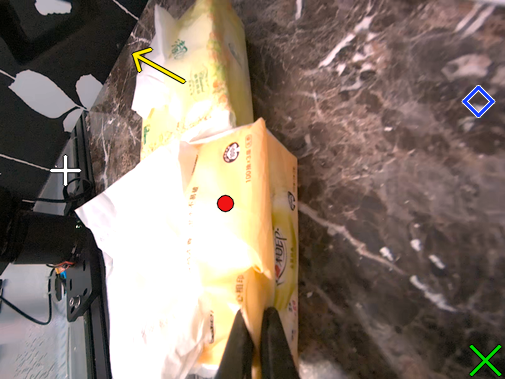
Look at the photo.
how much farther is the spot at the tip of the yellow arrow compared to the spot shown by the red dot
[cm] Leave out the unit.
27.2
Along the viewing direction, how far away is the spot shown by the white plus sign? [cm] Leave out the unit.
45.1
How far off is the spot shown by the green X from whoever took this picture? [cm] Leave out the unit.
7.9
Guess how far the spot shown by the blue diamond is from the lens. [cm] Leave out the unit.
9.9
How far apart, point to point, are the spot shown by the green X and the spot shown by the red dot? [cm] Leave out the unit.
11.9
